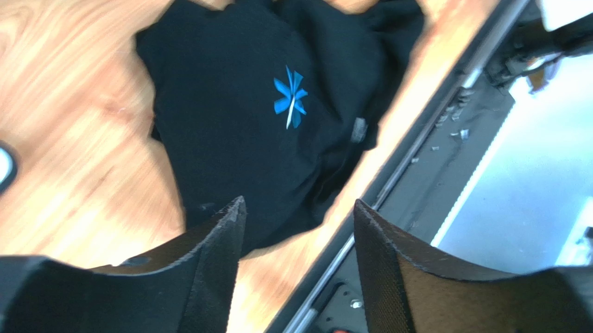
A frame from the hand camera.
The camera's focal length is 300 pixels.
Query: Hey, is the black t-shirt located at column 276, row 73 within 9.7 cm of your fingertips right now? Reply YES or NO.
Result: NO
